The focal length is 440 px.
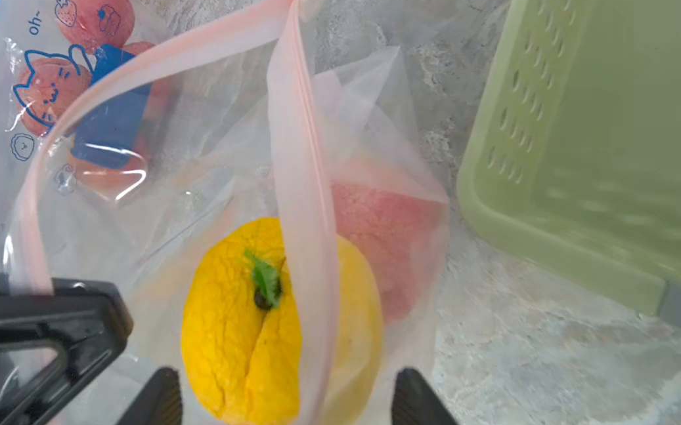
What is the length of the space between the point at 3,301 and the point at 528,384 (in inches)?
8.99

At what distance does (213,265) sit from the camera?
0.473ft

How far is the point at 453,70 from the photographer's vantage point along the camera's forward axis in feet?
0.87

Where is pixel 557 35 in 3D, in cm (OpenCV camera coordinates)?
(9.5, -7.4, 19.9)

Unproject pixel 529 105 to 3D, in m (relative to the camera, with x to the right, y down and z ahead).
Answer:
(0.079, -0.044, 0.194)

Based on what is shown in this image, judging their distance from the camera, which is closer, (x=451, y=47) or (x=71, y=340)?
(x=71, y=340)

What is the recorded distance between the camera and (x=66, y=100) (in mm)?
321

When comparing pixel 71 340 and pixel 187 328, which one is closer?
pixel 71 340

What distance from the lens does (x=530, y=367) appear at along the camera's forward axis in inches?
9.56

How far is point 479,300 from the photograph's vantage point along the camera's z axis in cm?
25.5

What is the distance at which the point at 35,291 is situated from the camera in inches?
4.27

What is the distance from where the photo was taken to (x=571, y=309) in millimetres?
235

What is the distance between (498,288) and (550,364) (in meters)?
0.04

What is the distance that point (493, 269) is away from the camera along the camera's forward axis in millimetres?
252

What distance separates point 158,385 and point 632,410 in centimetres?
21.5

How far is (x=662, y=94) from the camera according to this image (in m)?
0.22

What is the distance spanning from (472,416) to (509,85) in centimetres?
16.3

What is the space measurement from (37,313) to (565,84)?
238 mm

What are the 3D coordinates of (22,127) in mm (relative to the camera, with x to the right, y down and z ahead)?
(-251, -62, 318)

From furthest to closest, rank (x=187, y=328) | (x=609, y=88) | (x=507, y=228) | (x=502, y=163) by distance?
1. (x=609, y=88)
2. (x=502, y=163)
3. (x=507, y=228)
4. (x=187, y=328)

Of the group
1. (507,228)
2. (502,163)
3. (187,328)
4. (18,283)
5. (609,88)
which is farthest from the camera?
(609,88)

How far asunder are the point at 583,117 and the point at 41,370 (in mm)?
243

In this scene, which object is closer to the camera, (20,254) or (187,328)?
(20,254)
